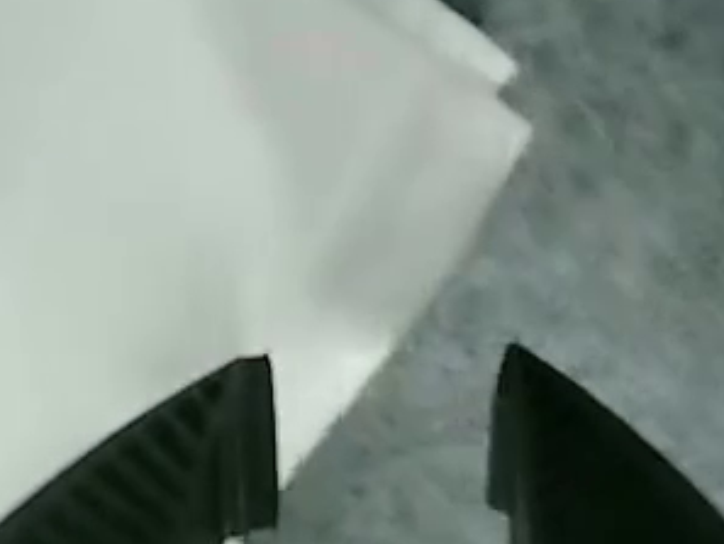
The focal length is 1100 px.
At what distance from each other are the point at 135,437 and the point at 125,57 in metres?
0.046

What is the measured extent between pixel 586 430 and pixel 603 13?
5.0 cm

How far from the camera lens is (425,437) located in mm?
160

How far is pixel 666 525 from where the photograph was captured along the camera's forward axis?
0.333 feet

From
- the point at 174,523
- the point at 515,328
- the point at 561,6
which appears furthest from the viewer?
the point at 515,328

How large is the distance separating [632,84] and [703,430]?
55mm

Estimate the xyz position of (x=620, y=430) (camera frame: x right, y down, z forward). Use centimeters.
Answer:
(2.7, 1.6, 11.7)

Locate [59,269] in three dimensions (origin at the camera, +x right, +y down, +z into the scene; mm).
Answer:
(-40, 0, 145)

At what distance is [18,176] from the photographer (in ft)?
0.453

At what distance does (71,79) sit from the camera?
13.2cm

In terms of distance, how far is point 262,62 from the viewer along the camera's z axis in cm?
13.2

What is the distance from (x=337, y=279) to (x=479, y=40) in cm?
3.7

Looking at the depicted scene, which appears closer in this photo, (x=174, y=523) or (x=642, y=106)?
(x=174, y=523)

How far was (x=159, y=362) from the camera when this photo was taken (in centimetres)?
15.2

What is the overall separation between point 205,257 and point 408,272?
2.7 cm

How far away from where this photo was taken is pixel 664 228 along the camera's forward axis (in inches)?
5.74

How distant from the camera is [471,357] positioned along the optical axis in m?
0.154

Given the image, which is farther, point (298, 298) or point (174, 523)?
point (298, 298)

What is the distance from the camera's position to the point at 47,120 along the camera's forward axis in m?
0.135

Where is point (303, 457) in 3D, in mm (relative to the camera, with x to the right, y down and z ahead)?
(-8, 27, 161)

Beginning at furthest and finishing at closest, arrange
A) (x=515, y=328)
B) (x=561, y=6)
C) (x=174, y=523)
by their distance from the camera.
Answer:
(x=515, y=328) > (x=561, y=6) > (x=174, y=523)
